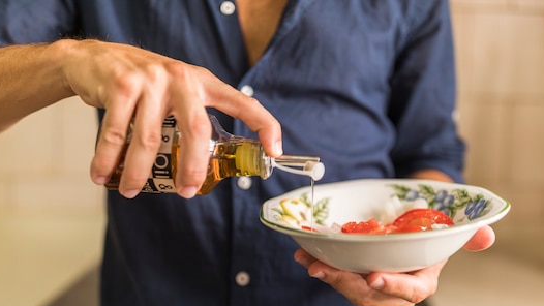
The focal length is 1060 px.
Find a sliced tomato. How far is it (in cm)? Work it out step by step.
Pixel: (421, 219)
Edge pixels: (392, 223), (450, 217)
Apparent size = sqrt((450 - 392)^2 + (223 - 217)^2) = 58 px
Real size ≈ 5.5 cm
Distance from the camera = focal length * real size / apparent size = 1060 * 5.5 / 58 = 100.5 cm
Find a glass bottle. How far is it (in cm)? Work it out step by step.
Pixel: (219, 160)
Edge pixels: (120, 160), (319, 160)
Apparent size = 319 - 120 = 199 px
Real size ≈ 17.6 cm
Distance from the camera = focal length * real size / apparent size = 1060 * 17.6 / 199 = 93.7 cm
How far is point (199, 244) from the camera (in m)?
1.140
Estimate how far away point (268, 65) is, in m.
1.116
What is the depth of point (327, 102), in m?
1.156
